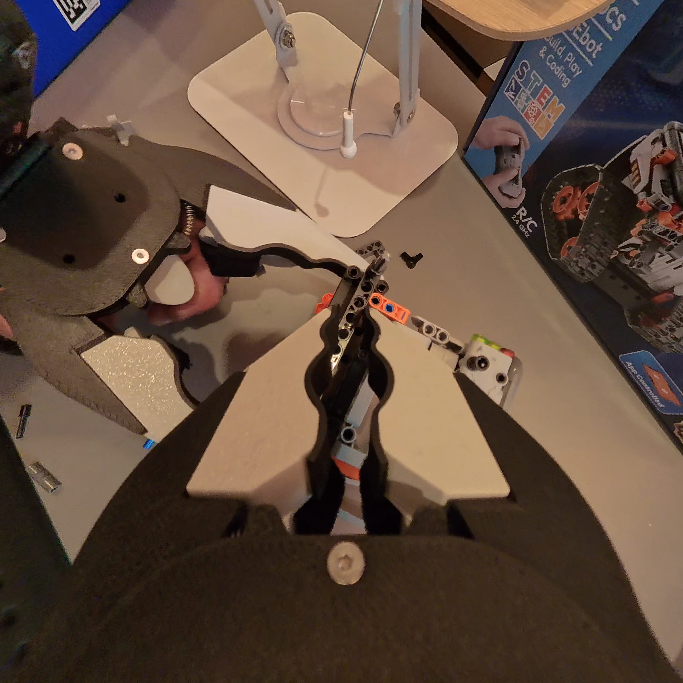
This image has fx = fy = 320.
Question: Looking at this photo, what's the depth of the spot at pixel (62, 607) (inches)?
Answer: 1.9 in

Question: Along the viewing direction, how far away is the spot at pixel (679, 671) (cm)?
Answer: 21.2 cm

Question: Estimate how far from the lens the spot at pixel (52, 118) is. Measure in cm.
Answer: 30.0 cm

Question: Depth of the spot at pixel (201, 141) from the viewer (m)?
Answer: 0.299 m

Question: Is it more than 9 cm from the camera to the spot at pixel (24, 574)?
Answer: Yes

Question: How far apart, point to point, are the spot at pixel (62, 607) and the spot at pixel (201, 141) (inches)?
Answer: 13.7 in

